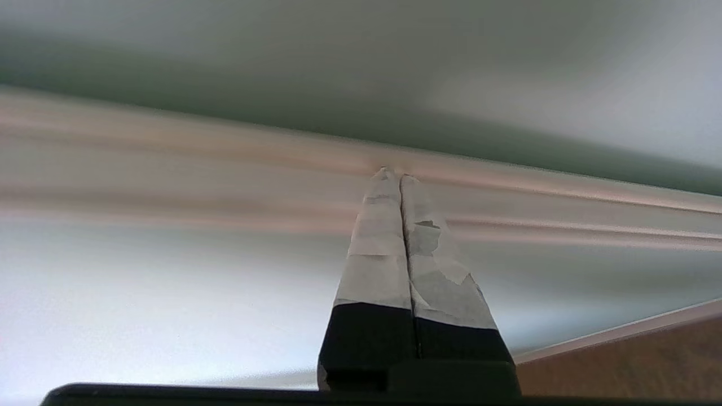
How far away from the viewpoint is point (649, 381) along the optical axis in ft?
1.764

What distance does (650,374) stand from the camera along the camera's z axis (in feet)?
1.762
